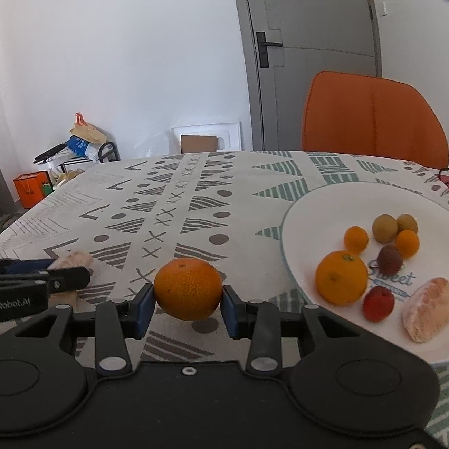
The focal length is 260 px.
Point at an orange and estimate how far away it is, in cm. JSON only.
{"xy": [186, 286], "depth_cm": 12.3}
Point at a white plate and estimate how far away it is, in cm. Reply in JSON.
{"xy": [315, 225], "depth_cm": 20.1}
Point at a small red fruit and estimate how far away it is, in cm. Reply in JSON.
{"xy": [378, 304], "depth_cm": 12.7}
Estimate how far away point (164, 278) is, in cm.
13.0
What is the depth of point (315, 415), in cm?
3.6
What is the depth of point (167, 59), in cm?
136.6
